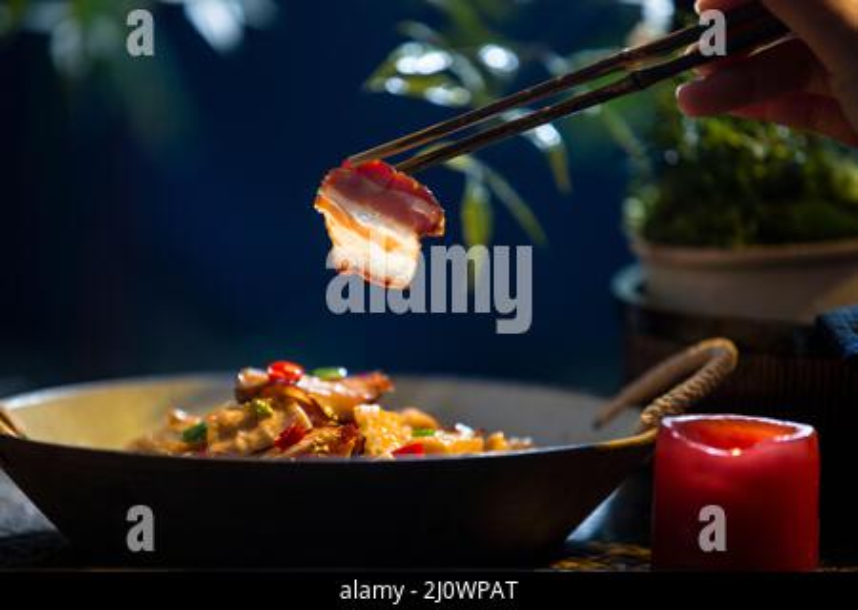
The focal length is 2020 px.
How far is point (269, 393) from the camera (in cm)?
89.3
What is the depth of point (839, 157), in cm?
121.3
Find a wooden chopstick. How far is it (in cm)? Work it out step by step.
Pixel: (595, 98)
Opposite edges: (401, 170), (786, 29)
Size in pixels = √((786 − 401)² + (170 − 29)²) = 410 px
True size ≈ 16.6 cm
Distance from the camera = focal length × true size ÷ size in pixels = 2020 × 16.6 ÷ 410 = 81.8 cm
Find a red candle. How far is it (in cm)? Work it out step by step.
Pixel: (736, 494)
Opposite edges: (656, 492), (817, 498)
Size in pixels = √((817 − 656)² + (498 − 492)²) = 161 px
True size ≈ 6.5 cm
Distance from the camera = focal length × true size ÷ size in pixels = 2020 × 6.5 ÷ 161 = 81.6 cm
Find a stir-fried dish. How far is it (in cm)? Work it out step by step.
Pixel: (315, 422)
Opposite edges: (136, 441), (529, 441)
Size in pixels = 529 − 136 = 393 px
True size ≈ 17.4 cm
Distance from the camera = focal length × true size ÷ size in pixels = 2020 × 17.4 ÷ 393 = 89.4 cm
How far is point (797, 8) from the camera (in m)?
0.786
